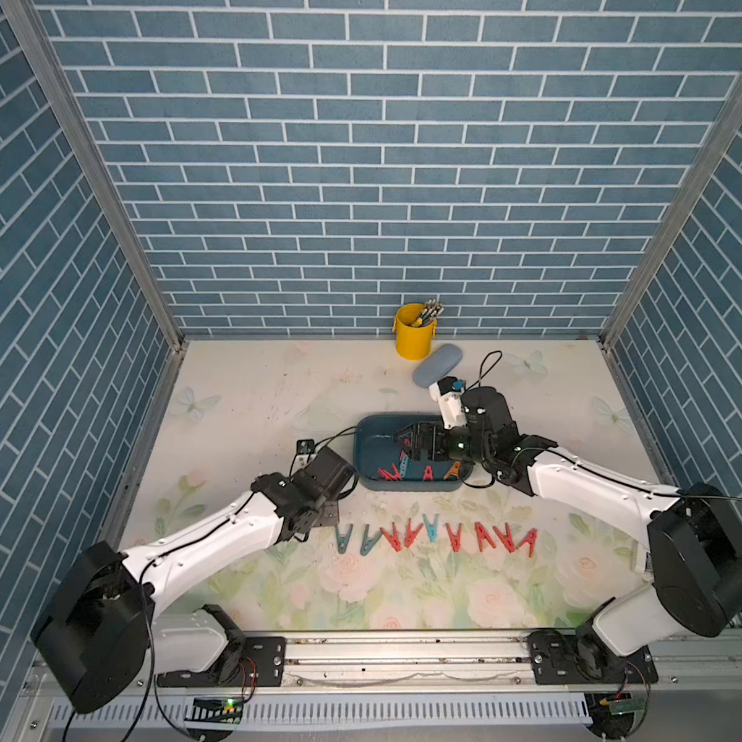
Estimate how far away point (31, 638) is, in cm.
43.6
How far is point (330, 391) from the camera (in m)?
1.12
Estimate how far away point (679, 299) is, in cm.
99.4
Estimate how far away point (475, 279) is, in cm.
112.6
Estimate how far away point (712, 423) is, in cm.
89.8
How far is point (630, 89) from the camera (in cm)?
80.8
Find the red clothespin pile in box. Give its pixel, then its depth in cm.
(429, 472), 96.1 cm
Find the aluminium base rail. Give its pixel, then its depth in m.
(473, 665), 0.766 m
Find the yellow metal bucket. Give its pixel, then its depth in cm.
(414, 342), 117.0 cm
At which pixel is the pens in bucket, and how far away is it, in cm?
(432, 310), 105.7 cm
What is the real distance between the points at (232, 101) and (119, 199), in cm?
33.6
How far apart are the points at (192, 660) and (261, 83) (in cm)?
90.8
